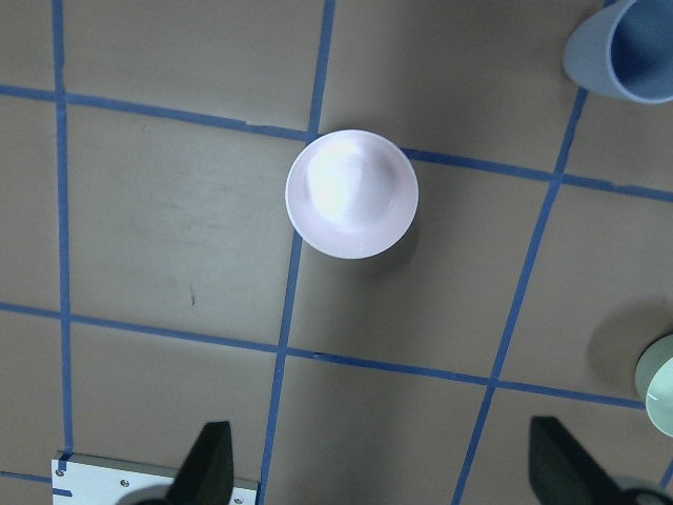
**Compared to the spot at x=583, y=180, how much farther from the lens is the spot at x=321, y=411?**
about 3.8 inches

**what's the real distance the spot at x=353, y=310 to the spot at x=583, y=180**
about 10.5 inches

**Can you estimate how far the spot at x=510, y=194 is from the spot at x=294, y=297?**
about 9.7 inches

